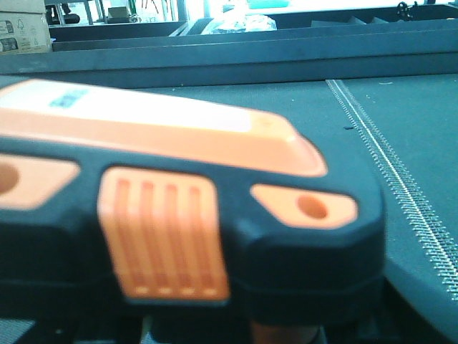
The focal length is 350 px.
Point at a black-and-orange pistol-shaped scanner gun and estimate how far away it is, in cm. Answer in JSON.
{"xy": [147, 203], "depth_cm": 6.3}
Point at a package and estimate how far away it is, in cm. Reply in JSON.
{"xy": [24, 31], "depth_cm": 90.5}
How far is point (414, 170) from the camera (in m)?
0.403
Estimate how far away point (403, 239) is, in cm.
31.1
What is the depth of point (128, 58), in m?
0.677
